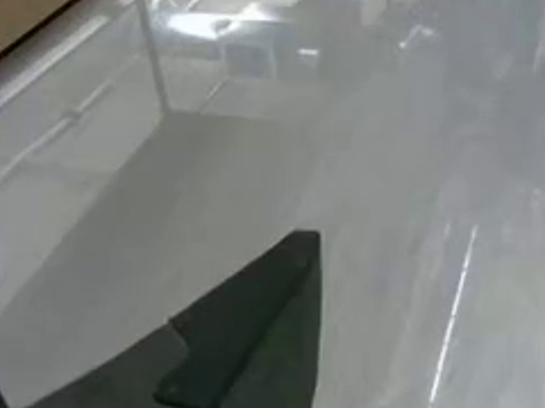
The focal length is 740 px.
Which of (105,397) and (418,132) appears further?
(418,132)

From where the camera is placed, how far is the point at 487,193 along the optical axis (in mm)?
319

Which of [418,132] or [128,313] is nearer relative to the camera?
[128,313]

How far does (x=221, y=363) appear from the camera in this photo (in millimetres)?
69

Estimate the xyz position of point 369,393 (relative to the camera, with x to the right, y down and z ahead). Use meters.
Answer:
(0.033, 0.063, 0.252)

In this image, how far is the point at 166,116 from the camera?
39.9cm

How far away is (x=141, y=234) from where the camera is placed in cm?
33.1

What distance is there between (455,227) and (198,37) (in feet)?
0.764

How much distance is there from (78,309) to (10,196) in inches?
3.54

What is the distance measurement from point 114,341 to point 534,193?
183 millimetres

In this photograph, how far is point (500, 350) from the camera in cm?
25.7

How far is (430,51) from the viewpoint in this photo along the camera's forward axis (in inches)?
16.47

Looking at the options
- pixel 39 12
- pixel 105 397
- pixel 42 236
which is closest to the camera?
pixel 105 397

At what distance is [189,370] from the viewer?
68 mm

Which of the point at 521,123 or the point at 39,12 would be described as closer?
the point at 39,12

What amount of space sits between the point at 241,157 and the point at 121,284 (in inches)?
3.50

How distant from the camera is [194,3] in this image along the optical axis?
1.646 ft

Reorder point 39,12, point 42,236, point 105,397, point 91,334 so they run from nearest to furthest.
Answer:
1. point 105,397
2. point 39,12
3. point 91,334
4. point 42,236

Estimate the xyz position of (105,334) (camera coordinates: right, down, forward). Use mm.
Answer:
(-60, 48, 291)

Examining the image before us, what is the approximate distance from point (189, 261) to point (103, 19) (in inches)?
9.92

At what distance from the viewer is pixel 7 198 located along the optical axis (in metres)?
0.363

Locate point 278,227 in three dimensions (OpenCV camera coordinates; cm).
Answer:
(0.4, 1.0, 32.1)

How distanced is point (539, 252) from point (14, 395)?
0.657ft
